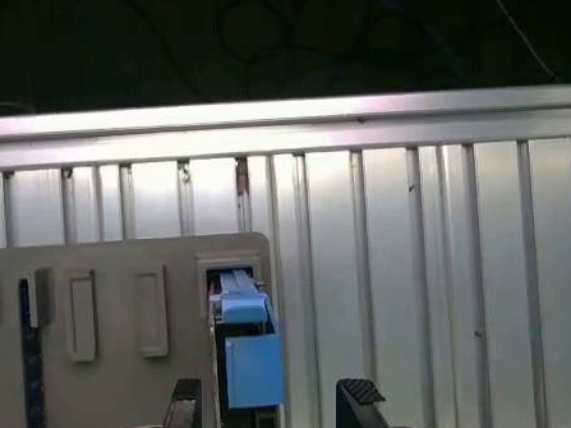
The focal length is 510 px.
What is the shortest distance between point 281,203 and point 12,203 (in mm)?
185

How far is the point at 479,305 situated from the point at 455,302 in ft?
0.061

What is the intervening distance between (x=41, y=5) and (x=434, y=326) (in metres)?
1.164

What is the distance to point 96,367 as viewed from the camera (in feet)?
1.061

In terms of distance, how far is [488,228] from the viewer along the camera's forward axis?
0.369 metres

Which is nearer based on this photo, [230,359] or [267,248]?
[230,359]

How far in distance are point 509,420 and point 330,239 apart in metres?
0.179

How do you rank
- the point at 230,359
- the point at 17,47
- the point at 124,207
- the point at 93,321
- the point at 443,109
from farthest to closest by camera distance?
the point at 17,47, the point at 443,109, the point at 124,207, the point at 93,321, the point at 230,359

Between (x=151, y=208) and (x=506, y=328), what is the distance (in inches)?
10.30

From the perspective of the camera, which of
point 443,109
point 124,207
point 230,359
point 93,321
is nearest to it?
point 230,359

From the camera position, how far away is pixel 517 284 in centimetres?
37.2

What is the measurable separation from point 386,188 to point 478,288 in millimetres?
96

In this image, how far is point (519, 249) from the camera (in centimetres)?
37.2

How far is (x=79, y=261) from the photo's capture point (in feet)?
1.063

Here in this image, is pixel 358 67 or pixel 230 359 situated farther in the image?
pixel 358 67

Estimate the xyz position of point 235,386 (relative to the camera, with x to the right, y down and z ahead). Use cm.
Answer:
(-1.9, 6.4, 18.8)

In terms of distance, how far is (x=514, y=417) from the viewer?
1.213 ft

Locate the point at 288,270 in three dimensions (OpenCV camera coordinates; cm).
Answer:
(0.1, 3.8, 35.1)

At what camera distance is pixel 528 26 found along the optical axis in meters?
1.262

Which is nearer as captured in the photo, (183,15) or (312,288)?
(312,288)

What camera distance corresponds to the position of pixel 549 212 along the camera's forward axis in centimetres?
37.5

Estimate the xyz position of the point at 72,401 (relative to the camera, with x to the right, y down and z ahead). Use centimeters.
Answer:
(-14.0, 12.4, 32.2)

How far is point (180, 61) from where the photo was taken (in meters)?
1.161
